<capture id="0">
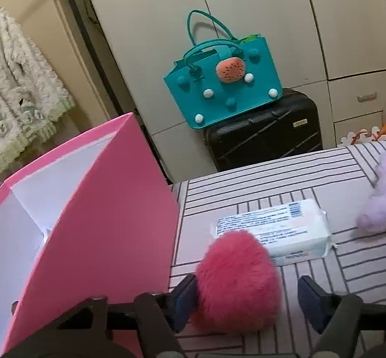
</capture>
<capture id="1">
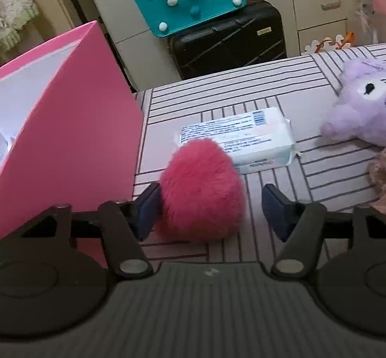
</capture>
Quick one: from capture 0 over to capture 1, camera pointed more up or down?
down
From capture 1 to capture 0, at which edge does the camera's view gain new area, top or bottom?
top
